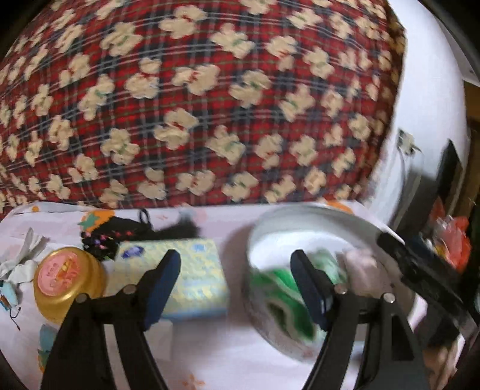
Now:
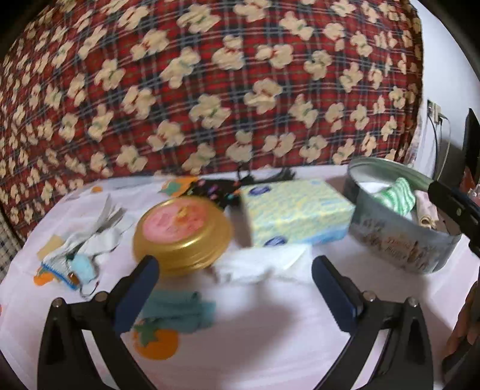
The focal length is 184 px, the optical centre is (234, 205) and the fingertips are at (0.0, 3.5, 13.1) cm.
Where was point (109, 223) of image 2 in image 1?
[32, 253]
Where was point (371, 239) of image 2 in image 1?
[259, 324]
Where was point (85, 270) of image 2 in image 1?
[10, 296]
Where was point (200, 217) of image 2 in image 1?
[72, 277]
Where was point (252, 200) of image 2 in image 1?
[118, 264]
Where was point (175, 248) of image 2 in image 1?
[50, 300]
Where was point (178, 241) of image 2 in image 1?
[53, 296]
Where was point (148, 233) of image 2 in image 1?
[40, 280]
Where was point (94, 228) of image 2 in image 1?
[17, 259]
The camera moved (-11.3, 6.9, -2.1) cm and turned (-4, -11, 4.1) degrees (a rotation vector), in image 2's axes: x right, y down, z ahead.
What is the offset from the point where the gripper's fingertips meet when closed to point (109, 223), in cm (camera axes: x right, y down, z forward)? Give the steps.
Same point in image 1: (32, 253)
Lens distortion: too large to triangulate
Depth by eye ≈ 25.5 cm
Right of the camera ≈ -20.9 cm
Down from the camera ≈ 3.0 cm
Offset = (right, down, depth) − fingertips = (-20.9, 3.0, 25.5) − (0.0, 3.5, 13.1) = (-20.9, -0.5, 12.4) cm
Between the fingers? no
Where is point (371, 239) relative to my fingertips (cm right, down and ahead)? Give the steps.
Same point in image 1: (259, 324)
Lens distortion: too large to triangulate
Depth by eye ≈ 18.9 cm
Right of the camera ≈ 18.0 cm
Down from the camera ≈ 4.5 cm
Offset = (right, down, depth) − fingertips = (18.0, 4.5, 18.9) − (0.0, 3.5, 13.1) = (18.0, 1.0, 5.8) cm
Between the fingers? no
